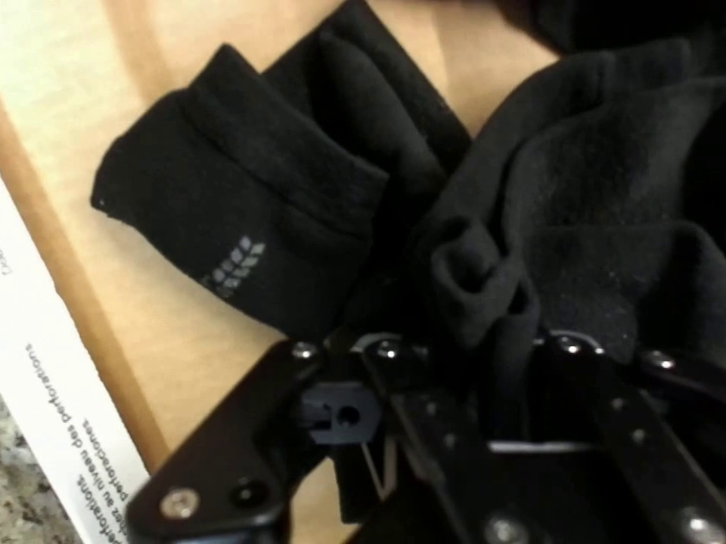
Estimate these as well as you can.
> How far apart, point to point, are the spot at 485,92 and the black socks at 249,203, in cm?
About 7.9cm
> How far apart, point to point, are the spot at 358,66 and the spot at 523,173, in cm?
About 5.5cm
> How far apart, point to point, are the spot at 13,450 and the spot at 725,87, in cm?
About 27.0cm
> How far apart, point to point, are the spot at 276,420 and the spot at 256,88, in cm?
About 9.5cm
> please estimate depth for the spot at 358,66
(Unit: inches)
About 6.1in
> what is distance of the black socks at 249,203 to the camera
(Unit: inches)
About 6.4in
